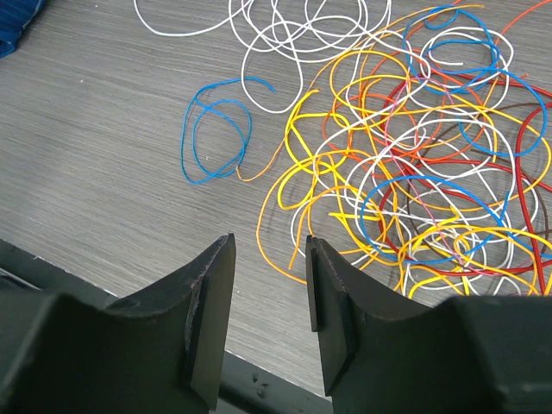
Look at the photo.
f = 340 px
- the spot at pixel (195, 366) vs the spot at pixel (304, 83) nearer: The spot at pixel (195, 366)
- range to the spot at pixel (247, 210): 34.5 centimeters
- depth of the spot at pixel (21, 57): 44.3 centimeters
- shallower of the spot at pixel (430, 164) and the spot at pixel (140, 260): The spot at pixel (430, 164)
- the spot at pixel (68, 25) depth from viewpoint: 43.3 centimeters
- the spot at pixel (195, 366) / the spot at pixel (140, 260) distance: 31.1 centimeters
